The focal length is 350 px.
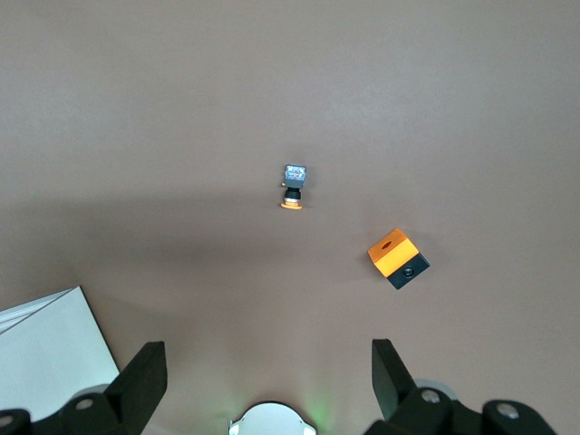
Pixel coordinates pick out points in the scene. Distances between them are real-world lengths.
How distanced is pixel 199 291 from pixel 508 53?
0.695m

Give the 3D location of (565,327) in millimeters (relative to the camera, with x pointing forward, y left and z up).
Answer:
(674, -529, -211)

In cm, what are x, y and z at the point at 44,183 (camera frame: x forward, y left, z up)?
(66.7, 47.5, 6.8)

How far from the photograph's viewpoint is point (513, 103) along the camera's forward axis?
0.589 metres

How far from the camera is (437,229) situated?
0.646 meters

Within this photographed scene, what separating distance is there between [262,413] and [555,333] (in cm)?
60.9

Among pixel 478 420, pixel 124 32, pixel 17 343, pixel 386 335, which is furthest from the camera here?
pixel 386 335

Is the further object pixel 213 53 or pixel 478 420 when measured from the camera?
pixel 213 53

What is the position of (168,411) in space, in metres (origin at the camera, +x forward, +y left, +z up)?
(0.770, 0.275, -0.428)

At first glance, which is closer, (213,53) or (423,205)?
(213,53)

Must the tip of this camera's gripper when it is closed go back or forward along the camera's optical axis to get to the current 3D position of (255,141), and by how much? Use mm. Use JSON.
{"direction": "forward", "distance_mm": 465}

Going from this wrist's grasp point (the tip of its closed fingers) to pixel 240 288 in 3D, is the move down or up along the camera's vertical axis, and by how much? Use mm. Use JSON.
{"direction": "down", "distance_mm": 78}

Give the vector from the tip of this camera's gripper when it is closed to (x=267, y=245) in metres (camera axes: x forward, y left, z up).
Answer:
(0.507, 0.036, 0.010)

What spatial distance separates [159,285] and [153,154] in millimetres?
258

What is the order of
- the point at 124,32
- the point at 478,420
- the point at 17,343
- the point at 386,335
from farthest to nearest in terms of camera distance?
the point at 386,335, the point at 124,32, the point at 17,343, the point at 478,420

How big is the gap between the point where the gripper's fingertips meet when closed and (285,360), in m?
0.607

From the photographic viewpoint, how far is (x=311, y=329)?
70.6 centimetres

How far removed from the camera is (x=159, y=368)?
5.69 inches

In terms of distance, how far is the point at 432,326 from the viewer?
0.689 m

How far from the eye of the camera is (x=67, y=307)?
0.658 metres

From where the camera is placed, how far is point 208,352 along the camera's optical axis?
73.1 centimetres

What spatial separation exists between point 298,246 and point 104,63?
1.559 ft

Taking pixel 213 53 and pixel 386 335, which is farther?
pixel 386 335

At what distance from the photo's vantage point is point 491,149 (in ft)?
1.996

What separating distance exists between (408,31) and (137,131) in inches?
19.72

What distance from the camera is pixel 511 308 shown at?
672 millimetres

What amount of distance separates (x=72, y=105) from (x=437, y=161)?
66.6 centimetres
